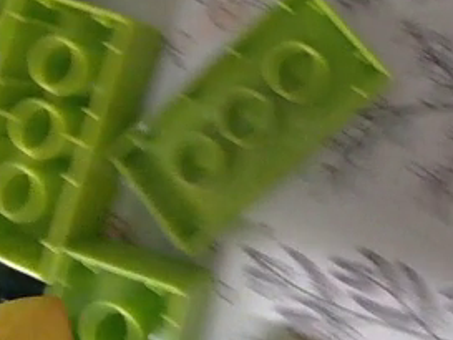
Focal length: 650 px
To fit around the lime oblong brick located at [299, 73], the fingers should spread 3.1 cm.
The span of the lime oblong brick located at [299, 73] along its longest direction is 6.3 cm.
